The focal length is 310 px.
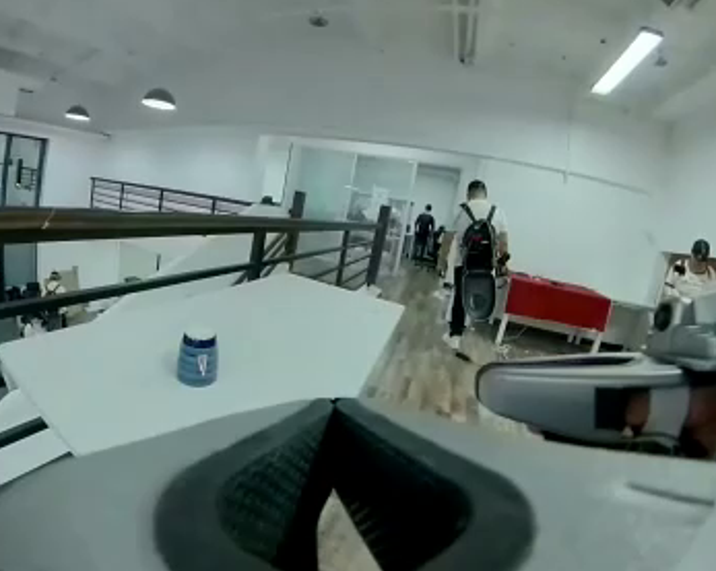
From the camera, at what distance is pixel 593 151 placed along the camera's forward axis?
348.9 centimetres

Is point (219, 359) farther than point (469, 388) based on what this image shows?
No

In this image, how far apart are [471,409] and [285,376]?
1962 millimetres

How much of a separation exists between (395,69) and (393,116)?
0.707 m

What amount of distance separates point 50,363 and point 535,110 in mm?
5009

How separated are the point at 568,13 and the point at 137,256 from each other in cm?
660.3

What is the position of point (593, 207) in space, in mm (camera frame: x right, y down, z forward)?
(3243, -999, 3671)

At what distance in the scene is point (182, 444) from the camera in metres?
0.071

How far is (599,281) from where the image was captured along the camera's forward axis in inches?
151.44

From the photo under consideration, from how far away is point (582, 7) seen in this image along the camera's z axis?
77.65 inches

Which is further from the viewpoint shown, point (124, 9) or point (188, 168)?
point (188, 168)

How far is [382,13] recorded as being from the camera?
2.907 metres

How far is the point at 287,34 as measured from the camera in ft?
11.332

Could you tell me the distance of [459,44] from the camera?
10.557 feet

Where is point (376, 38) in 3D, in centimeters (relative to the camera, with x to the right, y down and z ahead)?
(30.1, -326.7, 339.2)

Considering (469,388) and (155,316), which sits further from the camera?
(469,388)

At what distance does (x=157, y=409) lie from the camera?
439mm
